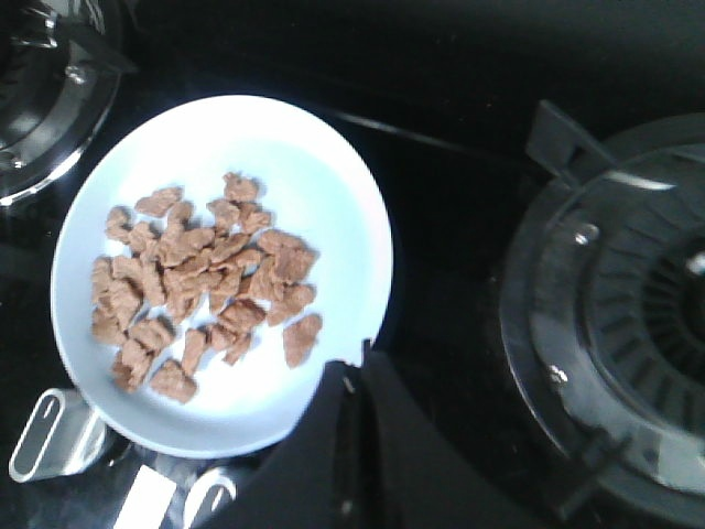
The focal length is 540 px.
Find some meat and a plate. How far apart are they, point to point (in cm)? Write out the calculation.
Meat: at (300, 335), depth: about 27.4 cm
Plate: at (322, 195), depth: about 28.5 cm
Gap in the image plane: about 7.3 cm
Depth gap = 28.5 - 27.4 = 1.1 cm
Straight-line distance = sqrt(gap in the image plane^2 + depth gap^2) = sqrt(7.3^2 + 1.1^2) = 7.4 cm
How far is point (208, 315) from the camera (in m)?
0.287
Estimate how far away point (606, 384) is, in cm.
22.7
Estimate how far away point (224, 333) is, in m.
0.277
